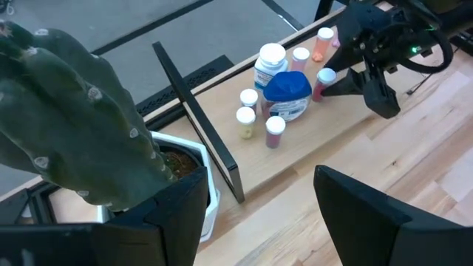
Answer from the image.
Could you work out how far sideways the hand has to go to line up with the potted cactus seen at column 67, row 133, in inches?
left 3.1 inches
